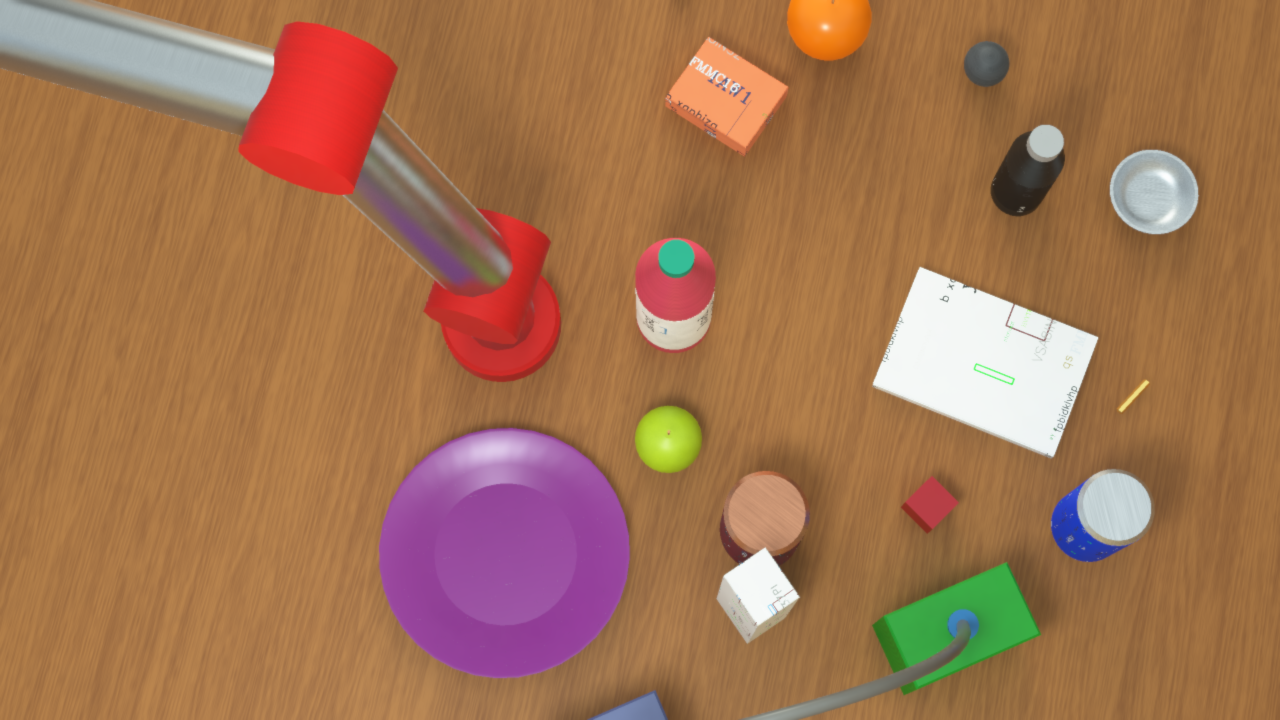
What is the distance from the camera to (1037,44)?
1900mm

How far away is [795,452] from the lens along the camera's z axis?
1814mm

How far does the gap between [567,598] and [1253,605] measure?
24.35 inches

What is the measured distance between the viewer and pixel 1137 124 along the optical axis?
1.882 metres

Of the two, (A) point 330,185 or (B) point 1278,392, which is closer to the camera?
(A) point 330,185

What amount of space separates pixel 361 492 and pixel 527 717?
0.837 feet

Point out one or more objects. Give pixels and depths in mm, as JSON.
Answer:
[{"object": "can", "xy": [1103, 515], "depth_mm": 1677}]

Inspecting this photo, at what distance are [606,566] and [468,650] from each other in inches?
5.67

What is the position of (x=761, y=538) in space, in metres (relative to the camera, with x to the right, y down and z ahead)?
(0.104, 0.152, 1.686)

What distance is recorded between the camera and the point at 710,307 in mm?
1748

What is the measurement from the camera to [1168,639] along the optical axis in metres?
1.775

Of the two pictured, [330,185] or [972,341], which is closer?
[330,185]

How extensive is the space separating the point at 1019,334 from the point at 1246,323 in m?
0.214

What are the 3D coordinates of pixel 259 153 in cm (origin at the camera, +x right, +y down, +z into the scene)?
(-25.7, -13.9, 133.3)

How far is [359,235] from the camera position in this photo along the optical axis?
186.2 cm

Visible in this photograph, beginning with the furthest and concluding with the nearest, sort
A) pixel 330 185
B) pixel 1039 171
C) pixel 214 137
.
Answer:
pixel 214 137 > pixel 1039 171 > pixel 330 185

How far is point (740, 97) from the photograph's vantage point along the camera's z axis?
186.1 centimetres

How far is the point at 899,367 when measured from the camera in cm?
182.0
